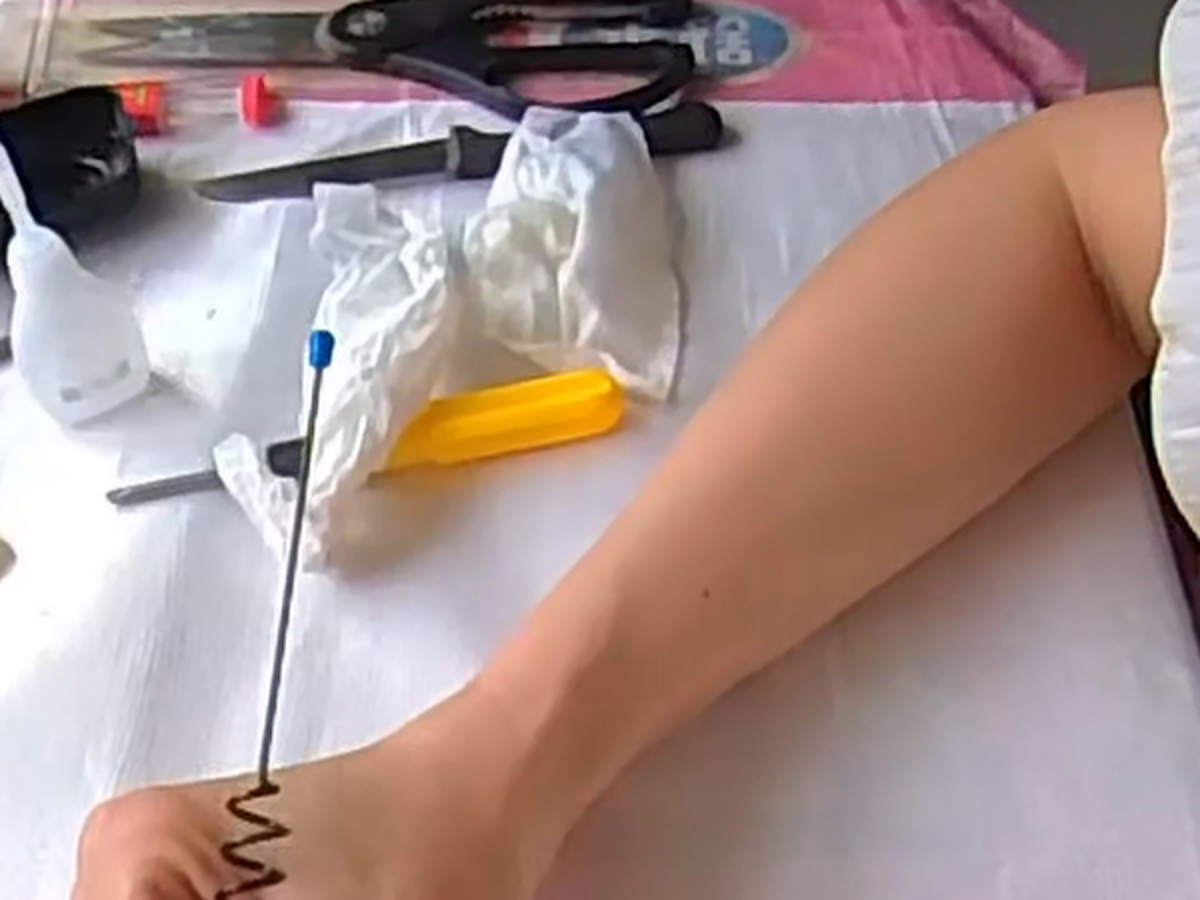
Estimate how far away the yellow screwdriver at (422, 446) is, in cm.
43.5
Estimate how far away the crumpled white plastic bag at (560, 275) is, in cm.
48.6
